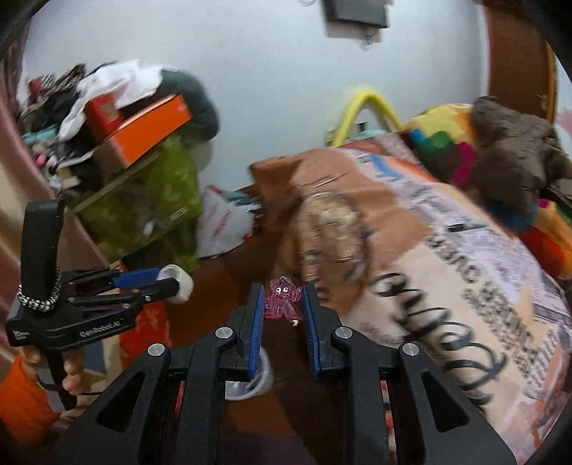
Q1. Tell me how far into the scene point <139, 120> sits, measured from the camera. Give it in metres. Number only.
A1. 0.412

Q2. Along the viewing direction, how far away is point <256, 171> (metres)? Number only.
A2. 0.558

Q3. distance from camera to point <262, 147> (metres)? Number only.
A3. 1.133

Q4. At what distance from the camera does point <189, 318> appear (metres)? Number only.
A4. 0.811

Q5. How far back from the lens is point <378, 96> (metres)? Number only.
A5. 1.073

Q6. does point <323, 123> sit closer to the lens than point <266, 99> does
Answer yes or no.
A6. no

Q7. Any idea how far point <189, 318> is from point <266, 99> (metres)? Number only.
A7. 1.084

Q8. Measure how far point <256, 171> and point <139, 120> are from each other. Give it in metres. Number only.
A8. 0.345

